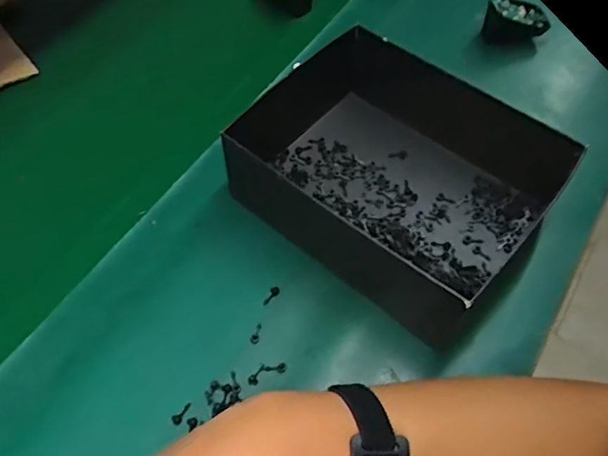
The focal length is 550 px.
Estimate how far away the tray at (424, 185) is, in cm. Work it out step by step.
Edge pixels: (283, 77), (516, 253)
True size ≈ 25.3 cm
Apparent size = √((516 − 283)² + (253 − 77)²) = 292 px
Distance = focal length × true size ÷ apparent size = 550 × 25.3 ÷ 292 = 47.7 cm
